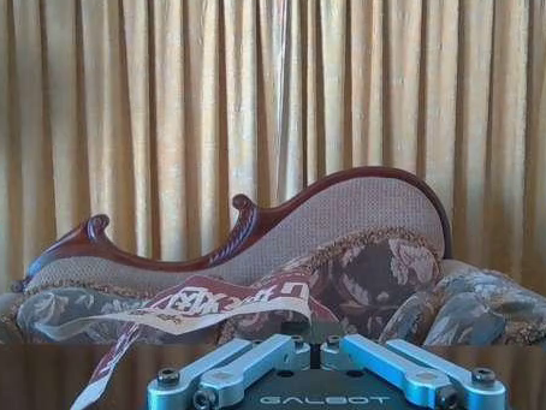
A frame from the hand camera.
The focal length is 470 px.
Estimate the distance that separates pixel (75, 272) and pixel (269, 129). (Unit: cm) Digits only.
111.9

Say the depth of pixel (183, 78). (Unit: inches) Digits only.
92.5

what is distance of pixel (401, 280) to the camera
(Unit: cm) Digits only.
152.5

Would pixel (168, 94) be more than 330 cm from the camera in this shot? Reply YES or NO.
NO.

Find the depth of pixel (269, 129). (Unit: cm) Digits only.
235.0

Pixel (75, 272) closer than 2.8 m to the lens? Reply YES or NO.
YES.

